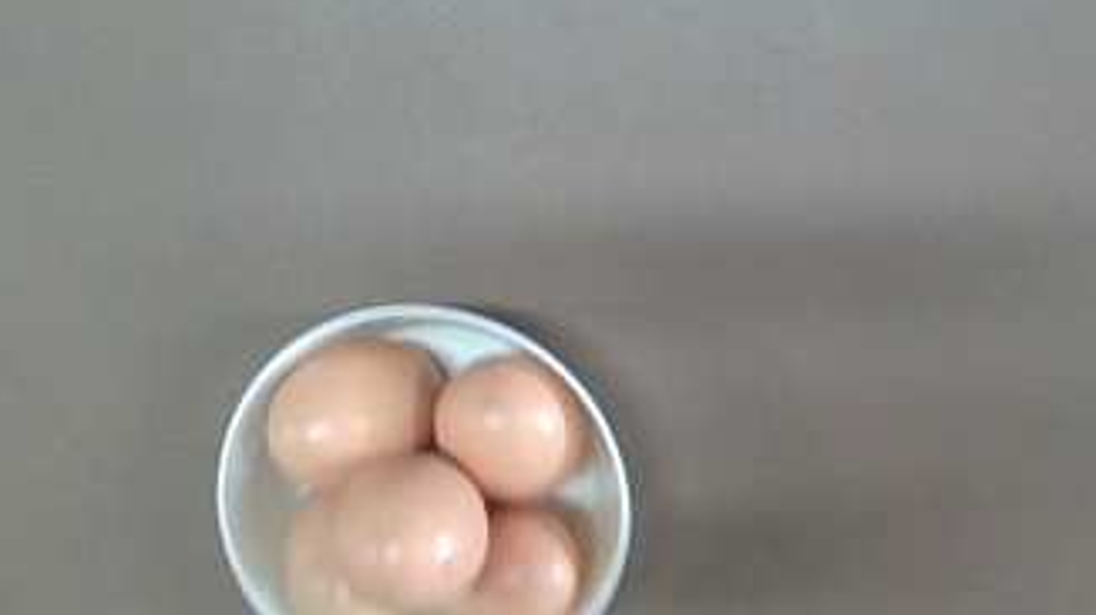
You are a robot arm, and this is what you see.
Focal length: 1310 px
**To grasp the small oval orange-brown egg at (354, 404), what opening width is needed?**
3.3 centimeters

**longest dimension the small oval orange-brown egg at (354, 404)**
5.1 centimeters

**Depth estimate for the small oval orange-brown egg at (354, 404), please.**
36.7 centimeters

